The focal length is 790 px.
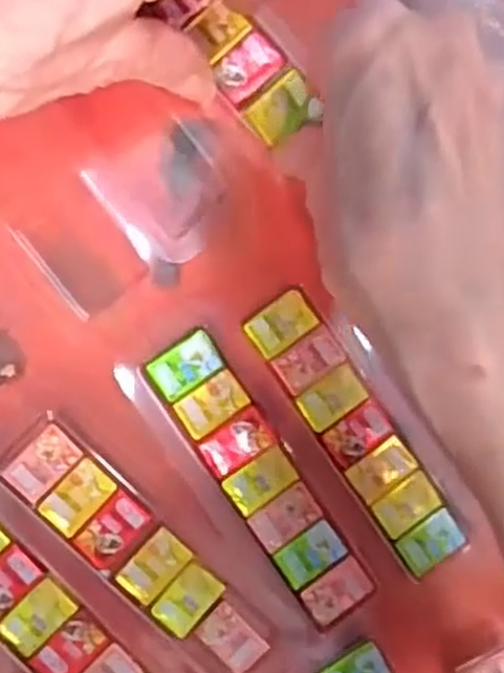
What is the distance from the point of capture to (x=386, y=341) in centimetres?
20.9

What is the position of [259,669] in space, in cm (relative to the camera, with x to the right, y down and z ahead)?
(0.3, 12.3, 28.4)

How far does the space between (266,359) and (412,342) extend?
97mm

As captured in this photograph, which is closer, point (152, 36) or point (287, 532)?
point (152, 36)

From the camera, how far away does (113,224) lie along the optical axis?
29.4 centimetres

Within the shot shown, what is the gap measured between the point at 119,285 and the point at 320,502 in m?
0.110

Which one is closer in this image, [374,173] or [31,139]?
[374,173]

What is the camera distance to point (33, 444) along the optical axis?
27.3 centimetres

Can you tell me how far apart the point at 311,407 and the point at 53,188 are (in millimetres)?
124

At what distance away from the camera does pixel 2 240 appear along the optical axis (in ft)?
0.935

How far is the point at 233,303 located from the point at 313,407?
0.161 feet

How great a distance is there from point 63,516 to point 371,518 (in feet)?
0.378

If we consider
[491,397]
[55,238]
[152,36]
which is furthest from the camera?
[55,238]

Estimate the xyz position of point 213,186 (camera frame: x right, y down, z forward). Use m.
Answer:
(-0.015, -0.056, 0.303)

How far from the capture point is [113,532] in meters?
0.276

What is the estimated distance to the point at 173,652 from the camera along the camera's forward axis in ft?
0.908

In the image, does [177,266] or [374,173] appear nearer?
[374,173]

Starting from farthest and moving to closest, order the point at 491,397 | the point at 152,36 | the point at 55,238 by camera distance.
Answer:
the point at 55,238 → the point at 152,36 → the point at 491,397

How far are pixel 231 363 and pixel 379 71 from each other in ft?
0.386

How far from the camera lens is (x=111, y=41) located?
24.5 cm

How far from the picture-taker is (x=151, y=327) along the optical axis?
29.3cm

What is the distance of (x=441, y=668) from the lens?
302 millimetres

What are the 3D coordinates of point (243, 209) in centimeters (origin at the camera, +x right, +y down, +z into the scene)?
(-0.3, -4.7, 30.3)
